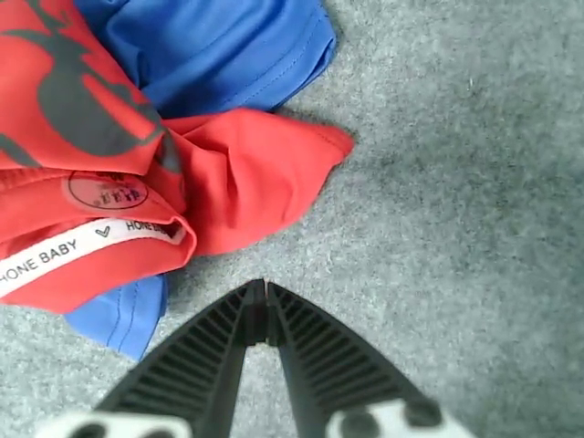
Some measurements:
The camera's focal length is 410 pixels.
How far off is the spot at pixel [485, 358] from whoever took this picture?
212 mm

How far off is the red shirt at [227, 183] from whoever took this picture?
196 mm

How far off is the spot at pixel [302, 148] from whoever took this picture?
194 mm

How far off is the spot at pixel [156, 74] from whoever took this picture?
213 mm

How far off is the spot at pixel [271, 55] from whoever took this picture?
207 mm

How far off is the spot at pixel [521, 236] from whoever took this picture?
205 mm

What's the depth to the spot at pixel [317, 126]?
198 mm

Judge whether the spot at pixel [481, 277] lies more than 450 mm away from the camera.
no

